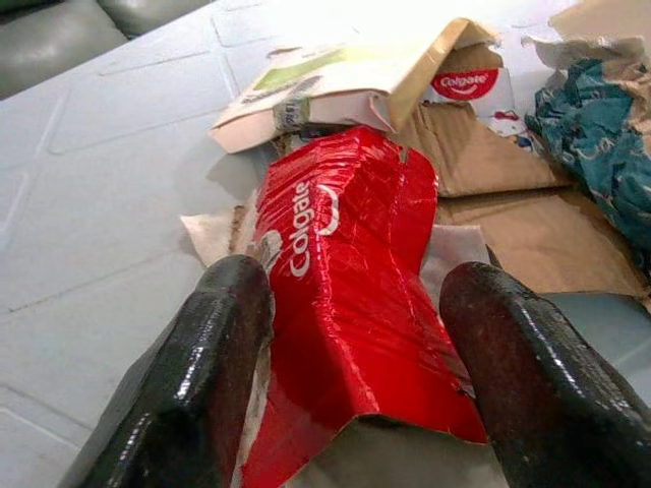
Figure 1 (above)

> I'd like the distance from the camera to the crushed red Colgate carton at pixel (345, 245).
Approximately 110 millimetres.
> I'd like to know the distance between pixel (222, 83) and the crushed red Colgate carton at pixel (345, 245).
Approximately 187 millimetres.
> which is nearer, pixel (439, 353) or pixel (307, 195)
Pixel (439, 353).
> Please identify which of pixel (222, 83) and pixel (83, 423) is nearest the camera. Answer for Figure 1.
Pixel (83, 423).
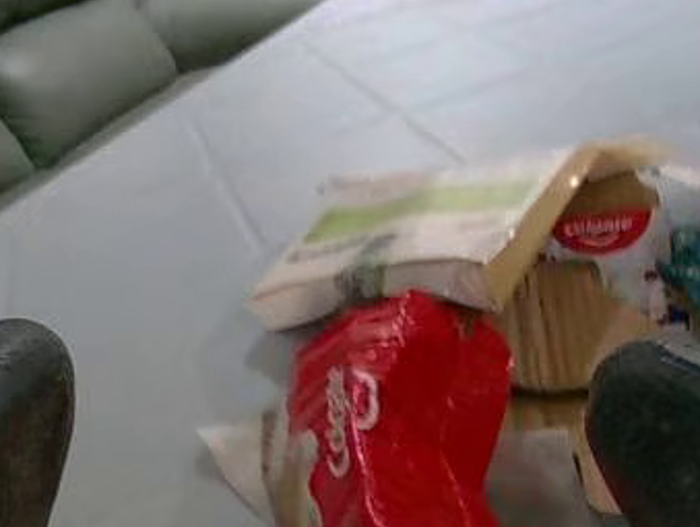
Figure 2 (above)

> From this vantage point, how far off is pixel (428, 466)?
Approximately 191 millimetres.
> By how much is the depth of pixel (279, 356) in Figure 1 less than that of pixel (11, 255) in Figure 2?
265 millimetres.
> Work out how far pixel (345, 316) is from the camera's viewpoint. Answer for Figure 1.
Approximately 92 millimetres.
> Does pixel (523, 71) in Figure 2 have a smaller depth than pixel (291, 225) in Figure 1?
No.
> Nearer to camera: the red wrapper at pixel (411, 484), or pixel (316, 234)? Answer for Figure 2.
The red wrapper at pixel (411, 484).
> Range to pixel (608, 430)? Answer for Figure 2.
Approximately 102 millimetres.
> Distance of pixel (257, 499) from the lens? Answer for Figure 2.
Approximately 209 millimetres.
